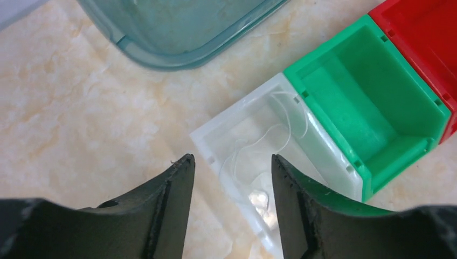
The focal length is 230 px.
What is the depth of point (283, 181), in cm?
11.0
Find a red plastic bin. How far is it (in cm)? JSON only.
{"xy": [416, 21], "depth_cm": 32.1}
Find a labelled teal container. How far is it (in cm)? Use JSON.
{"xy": [170, 33], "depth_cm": 33.8}
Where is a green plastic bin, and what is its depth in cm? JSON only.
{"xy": [378, 109], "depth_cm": 31.9}
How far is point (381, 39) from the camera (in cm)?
25.4
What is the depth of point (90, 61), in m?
0.333
